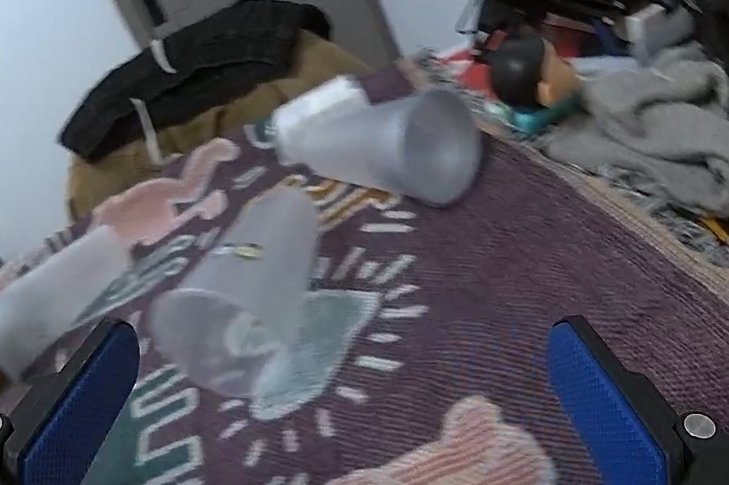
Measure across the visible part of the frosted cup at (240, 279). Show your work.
Actual size ≈ 6.4 cm
Endpoints: (210, 252), (291, 325)
Size in the image = √((291 - 210)² + (325 - 252)²) = 109 px
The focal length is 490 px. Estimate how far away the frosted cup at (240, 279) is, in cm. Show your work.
Depth = focal length × actual size / size in the image = 490 × 6.4 / 109 = 28.8 cm
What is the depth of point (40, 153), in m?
1.65
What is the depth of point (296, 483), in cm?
20.9
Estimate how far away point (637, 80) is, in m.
0.31
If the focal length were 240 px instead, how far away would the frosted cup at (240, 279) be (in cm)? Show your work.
Depth = focal length × actual size / size in the image = 240 × 6.4 / 109 = 14.1 cm
